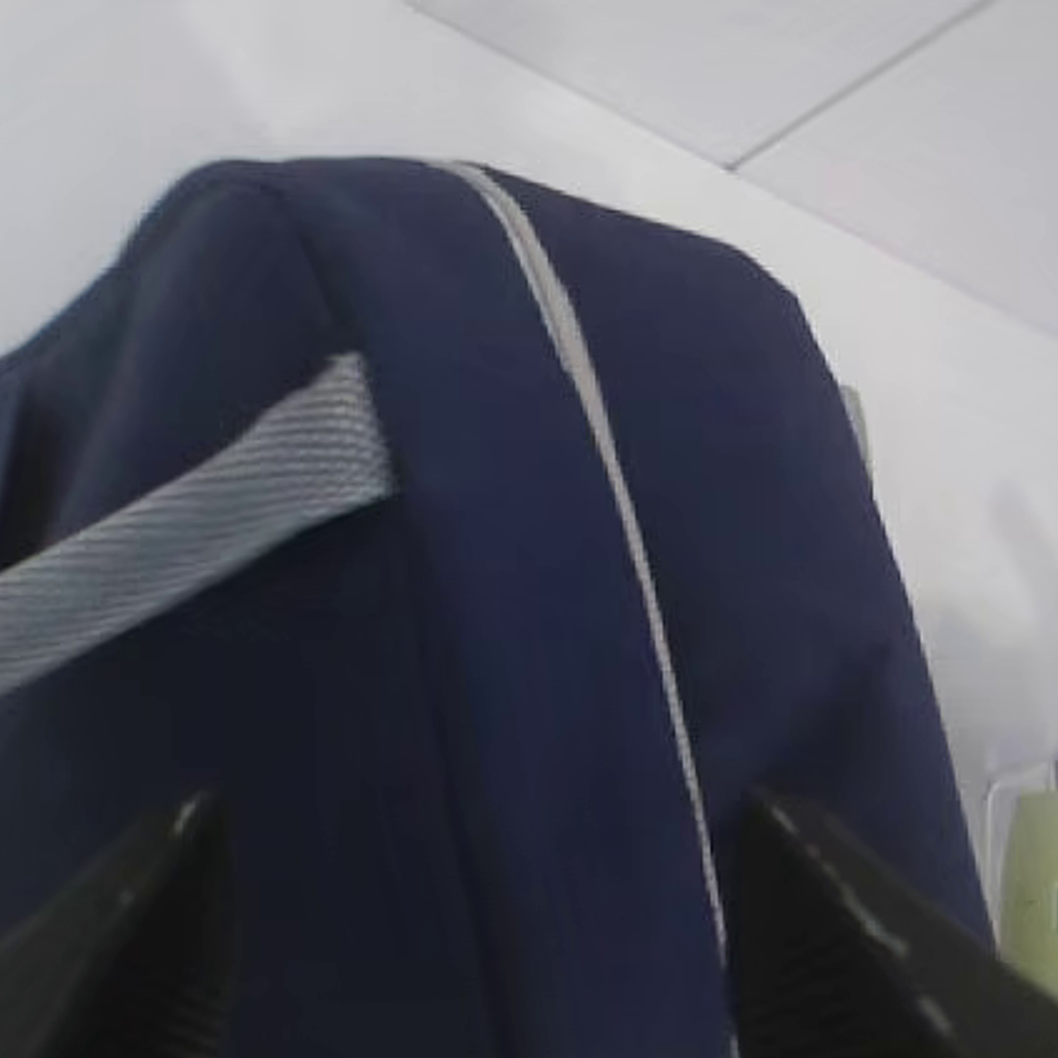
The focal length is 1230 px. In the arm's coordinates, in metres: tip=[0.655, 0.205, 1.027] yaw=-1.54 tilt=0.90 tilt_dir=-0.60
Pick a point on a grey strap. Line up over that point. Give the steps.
Grey strap: pixel (306, 463)
Going straight down, the gripper lands at: (280, 930)
Error right in the image ≈ -0.006 m (as if seen from straight overhead; perspective puts the point's pixel right of the landing spot)
Error up in the image ≈ 0.057 m
Image right, in the arm's axes = (cos(yaw), sin(yaw)) = (cos(-1.54), sin(-1.54)) = (0.031, -1.000)
Image up, in the arm's axes = (-sin(yaw), cos(yaw)) = (1.000, 0.031)
Move = error right × image right + error up × image up = -0.006 × (0.031, -1.000) + 0.057 × (1.000, 0.031) = (0.057, 0.008) m
Goal = tip + move = (0.655, 0.205) + (0.057, 0.008) = (0.712, 0.213) m
Distance to move = √(0.057² + 0.008²) = 0.058 m
Already lined up (within 0.02 m)? 0.058 ≥ 0.02, so no
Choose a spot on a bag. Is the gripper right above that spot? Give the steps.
Bag: pixel (418, 518)
Going straight down, the gripper lands at: (280, 930)
Error right in the image ≈ 0.003 m
Error up in the image ≈ 0.048 m
Image right, in the arm's axes = (cos(yaw), sin(yaw)) = (cos(-1.54), sin(-1.54)) = (0.031, -1.000)
Image up, in the arm's axes = (-sin(yaw), cos(yaw)) = (1.000, 0.031)
Move = error right × image right + error up × image up = 0.003 × (0.031, -1.000) + 0.048 × (1.000, 0.031) = (0.048, -0.002) m
Goal = tip + move = (0.655, 0.205) + (0.048, -0.002) = (0.703, 0.203) m
Distance to move = √(0.048² + (-0.002)²) = 0.048 m
Lined up (within 0.02 m)? 0.048 ≥ 0.02, so no
